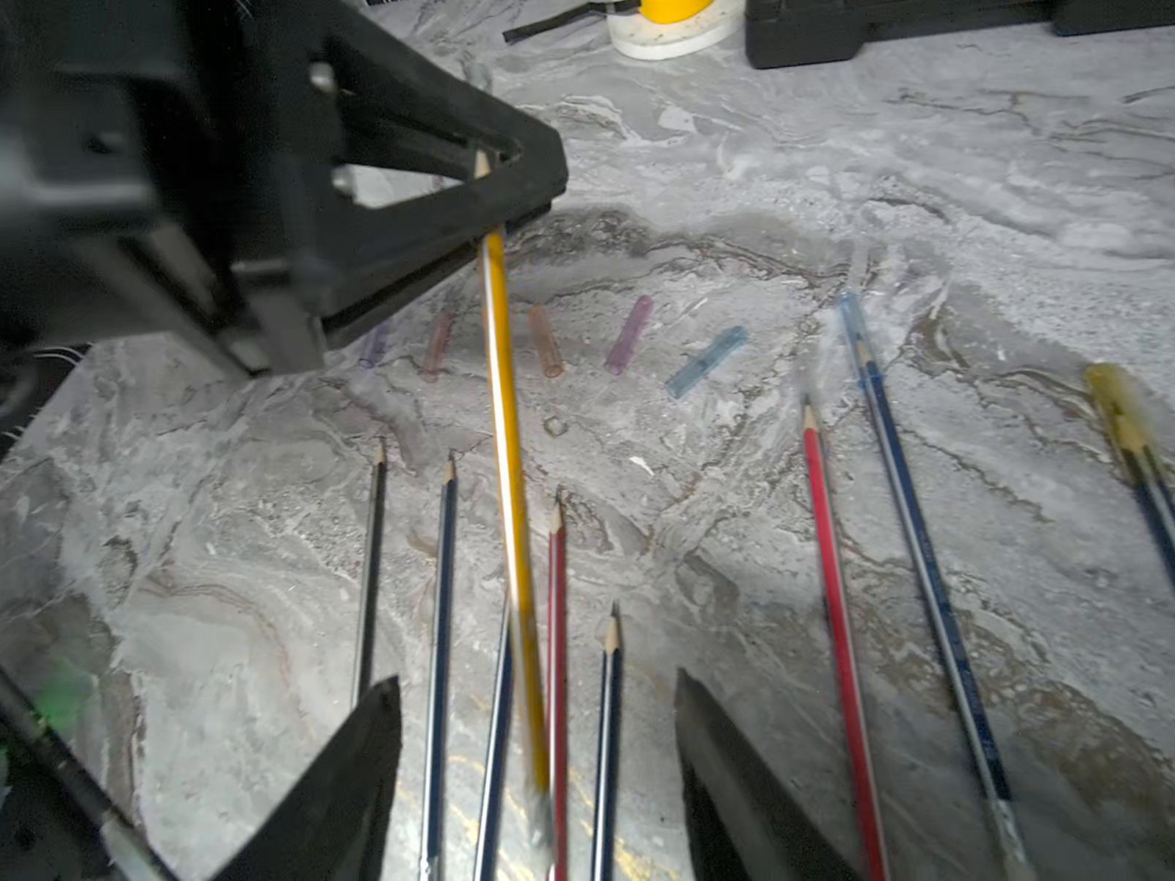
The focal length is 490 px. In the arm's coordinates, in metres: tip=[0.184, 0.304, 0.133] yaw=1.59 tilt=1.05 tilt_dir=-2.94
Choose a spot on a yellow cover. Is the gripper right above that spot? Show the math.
Yellow cover: at (1112, 404)
Where the gripper would land: (638, 737)
Offset right in the picture ≈ 0.197 m
Offset up in the picture ≈ 0.104 m
Picture right, in the arm's axes = (cos(yaw), sin(yaw)) = (cos(1.59), sin(1.59)) = (-0.019, 1.000)
Picture up, in the arm's axes = (-sin(yaw), cos(yaw)) = (-1.000, -0.019)
Move = offset right × picture right + offset up × picture up = 0.197 × (-0.019, 1.000) + 0.104 × (-1.000, -0.019) = (-0.108, 0.195) m
New position = tip + move = (0.184, 0.304) + (-0.108, 0.195) = (0.076, 0.499) m
Distance to move = √((-0.108)² + 0.195²) = 0.223 m
Lined up (within 0.02 m)? 0.223 ≥ 0.02, so no
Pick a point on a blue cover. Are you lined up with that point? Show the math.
Blue cover: at (850, 313)
Where the gripper would land: (638, 737)
Offset right in the picture ≈ 0.122 m
Offset up in the picture ≈ 0.168 m
Picture right, in the arm's axes = (cos(yaw), sin(yaw)) = (cos(1.59), sin(1.59)) = (-0.019, 1.000)
Picture up, in the arm's axes = (-sin(yaw), cos(yaw)) = (-1.000, -0.019)
Move = offset right × picture right + offset up × picture up = 0.122 × (-0.019, 1.000) + 0.168 × (-1.000, -0.019) = (-0.170, 0.119) m
New position = tip + move = (0.184, 0.304) + (-0.170, 0.119) = (0.014, 0.423) m
Distance to move = √((-0.170)² + 0.119²) = 0.208 m
Lined up (within 0.02 m)? 0.208 ≥ 0.02, so no
